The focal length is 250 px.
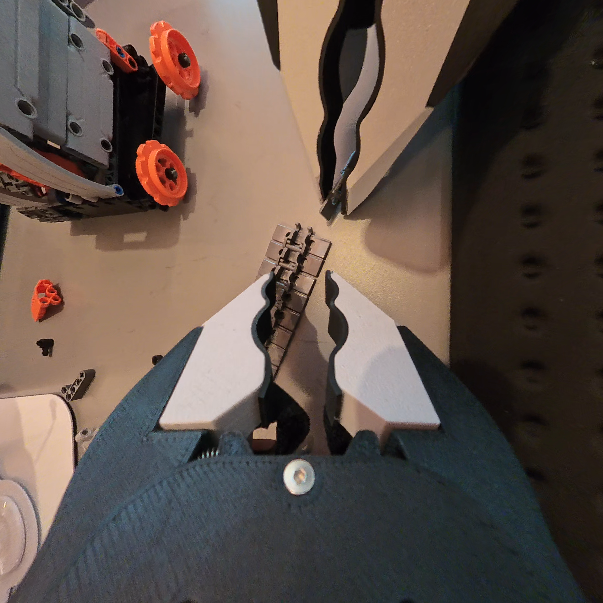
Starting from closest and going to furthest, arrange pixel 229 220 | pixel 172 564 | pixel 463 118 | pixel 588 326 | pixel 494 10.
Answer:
pixel 172 564
pixel 494 10
pixel 588 326
pixel 463 118
pixel 229 220

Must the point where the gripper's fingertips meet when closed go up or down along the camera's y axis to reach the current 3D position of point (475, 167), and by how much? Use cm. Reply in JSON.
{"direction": "up", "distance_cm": 4.8}

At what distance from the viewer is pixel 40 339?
0.228m

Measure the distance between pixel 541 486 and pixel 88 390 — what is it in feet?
0.979

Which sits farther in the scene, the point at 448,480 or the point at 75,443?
the point at 75,443

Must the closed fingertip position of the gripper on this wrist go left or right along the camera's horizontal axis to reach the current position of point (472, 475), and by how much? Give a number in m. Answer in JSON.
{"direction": "right", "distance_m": 0.036}

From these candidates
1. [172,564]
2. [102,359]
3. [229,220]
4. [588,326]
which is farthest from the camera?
[102,359]

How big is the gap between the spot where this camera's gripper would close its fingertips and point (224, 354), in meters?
0.081

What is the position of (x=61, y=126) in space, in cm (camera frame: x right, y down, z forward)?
(-12.8, -9.3, 13.4)

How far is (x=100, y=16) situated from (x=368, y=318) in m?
0.383

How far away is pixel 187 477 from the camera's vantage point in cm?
4.9

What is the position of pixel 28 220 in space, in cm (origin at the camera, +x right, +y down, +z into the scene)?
(-27.8, -8.2, 25.7)

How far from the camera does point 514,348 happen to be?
10.7 centimetres

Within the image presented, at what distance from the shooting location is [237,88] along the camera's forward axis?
0.609 feet

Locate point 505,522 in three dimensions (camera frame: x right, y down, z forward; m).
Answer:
(0.037, 0.041, 0.047)

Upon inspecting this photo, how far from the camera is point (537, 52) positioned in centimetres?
11.0

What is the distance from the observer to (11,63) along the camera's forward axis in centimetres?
11.1

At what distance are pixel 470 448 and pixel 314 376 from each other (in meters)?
0.102

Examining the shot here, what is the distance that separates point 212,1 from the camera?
0.198 meters

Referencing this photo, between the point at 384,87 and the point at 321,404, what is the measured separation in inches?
6.00

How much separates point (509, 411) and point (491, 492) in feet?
0.244

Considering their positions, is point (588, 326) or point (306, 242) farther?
point (306, 242)

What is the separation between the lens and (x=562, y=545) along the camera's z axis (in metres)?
0.097

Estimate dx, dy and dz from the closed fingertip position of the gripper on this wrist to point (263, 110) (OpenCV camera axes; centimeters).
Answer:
(-2.7, -11.8, 2.6)

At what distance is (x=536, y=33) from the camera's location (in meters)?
0.111

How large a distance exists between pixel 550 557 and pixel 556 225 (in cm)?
11.6

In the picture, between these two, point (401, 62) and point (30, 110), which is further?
point (30, 110)
